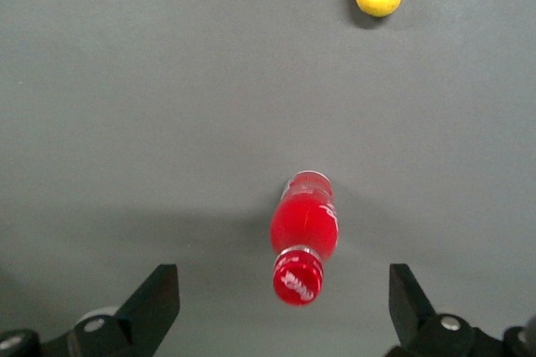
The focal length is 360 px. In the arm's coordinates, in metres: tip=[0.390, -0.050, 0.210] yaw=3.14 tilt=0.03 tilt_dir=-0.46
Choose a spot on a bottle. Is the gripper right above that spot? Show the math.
Bottle: at (304, 231)
Going straight down, the gripper lands at: (294, 202)
Gap right in the image ≈ 0.008 m
Gap up in the image ≈ -0.010 m
Image right, in the arm's axes = (cos(yaw), sin(yaw)) = (cos(3.14), sin(3.14)) = (-1.000, 0.002)
Image up, in the arm's axes = (-sin(yaw), cos(yaw)) = (-0.002, -1.000)
Move = gap right × image right + gap up × image up = 0.008 × (-1.000, 0.002) + (-0.010) × (-0.002, -1.000) = (-0.008, 0.010) m
Target = tip + move = (0.390, -0.050) + (-0.008, 0.010) = (0.382, -0.040) m
Distance to move = √((-0.008)² + 0.010²) = 0.013 m
Lined up (within 0.02 m)? 0.013 < 0.02, so yes
